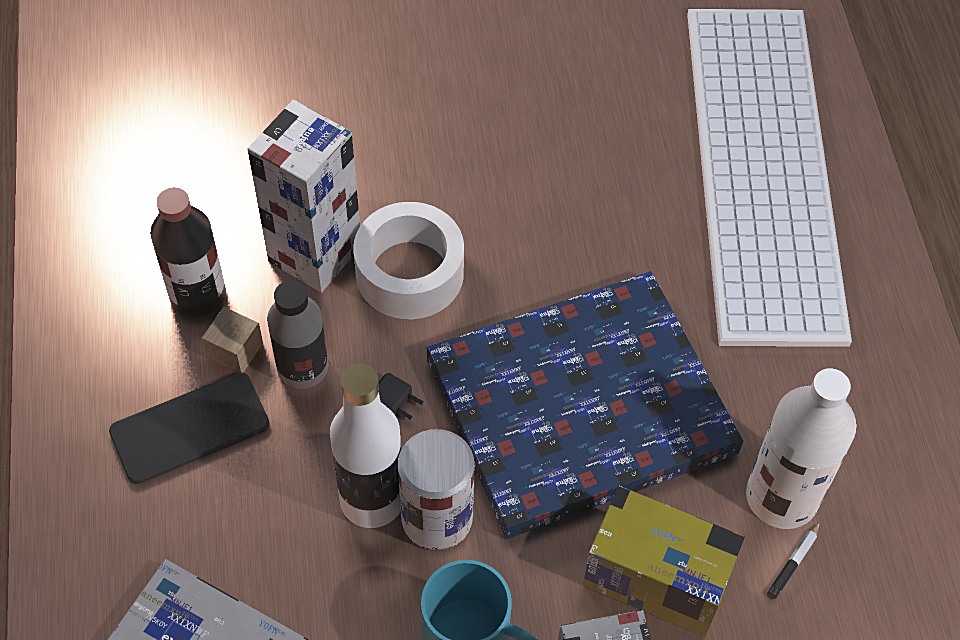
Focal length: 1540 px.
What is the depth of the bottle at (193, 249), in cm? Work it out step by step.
True span ~ 5.6 cm
Edge pixels: (157, 259), (215, 244)
Apparent span = sqrt((215 - 157)**2 + (259 - 244)**2) = 60 px
Depth = focal length * true span / apparent span = 1540 * 5.6 / 60 = 143.7 cm
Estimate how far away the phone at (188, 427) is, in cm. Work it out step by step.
True span ~ 14.0 cm
Edge pixels: (119, 455), (258, 399)
Apparent span = sqrt((258 - 119)**2 + (455 - 399)**2) = 150 px
Depth = focal length * true span / apparent span = 1540 * 14.0 / 150 = 143.7 cm
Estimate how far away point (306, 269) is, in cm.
152.6
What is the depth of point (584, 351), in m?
1.486
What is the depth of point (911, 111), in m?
2.503
